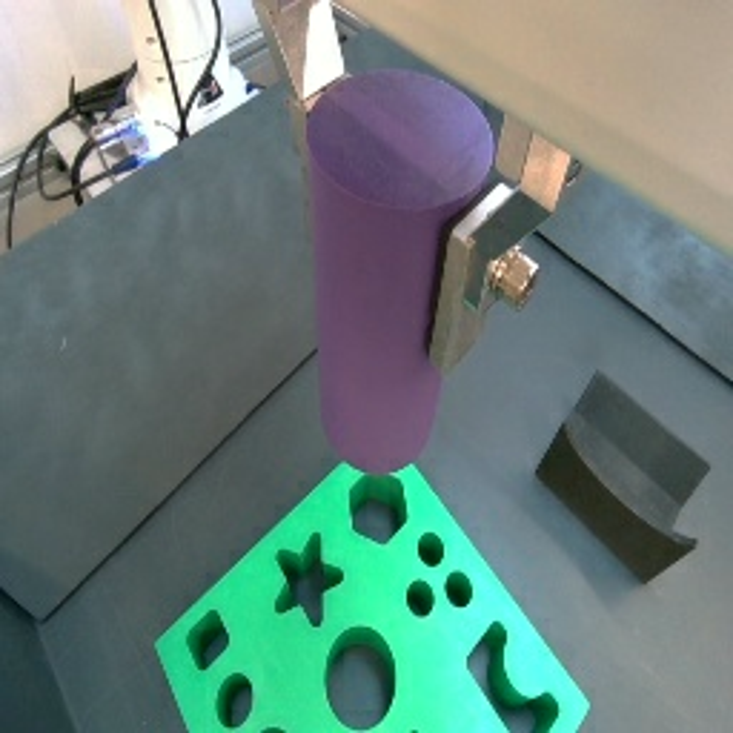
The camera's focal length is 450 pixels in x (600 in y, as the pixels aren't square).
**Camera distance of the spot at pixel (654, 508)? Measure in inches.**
around 16.9 inches

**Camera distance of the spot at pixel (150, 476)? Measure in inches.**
around 16.5 inches

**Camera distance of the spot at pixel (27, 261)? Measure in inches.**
around 14.0 inches

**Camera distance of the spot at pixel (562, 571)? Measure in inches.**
around 16.0 inches

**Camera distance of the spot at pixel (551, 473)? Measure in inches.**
around 17.0 inches

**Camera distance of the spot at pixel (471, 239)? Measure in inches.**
around 4.1 inches

